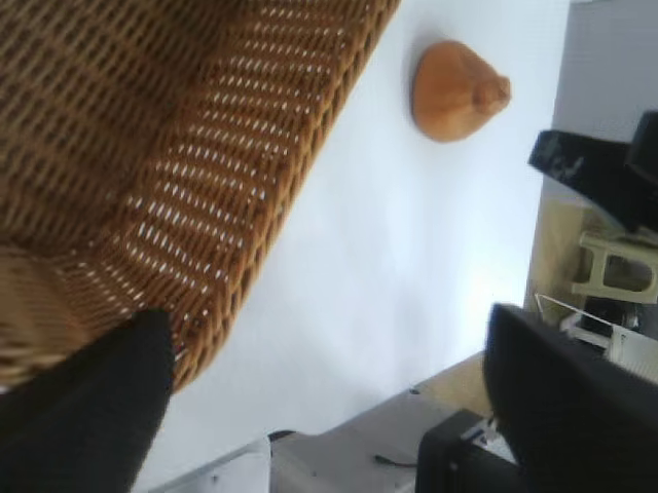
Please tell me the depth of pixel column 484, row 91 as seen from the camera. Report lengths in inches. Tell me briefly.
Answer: It's 17.1 inches away.
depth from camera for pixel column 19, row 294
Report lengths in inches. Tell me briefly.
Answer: 7.9 inches, roughly.
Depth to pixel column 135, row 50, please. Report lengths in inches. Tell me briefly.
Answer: Its depth is about 10.0 inches.
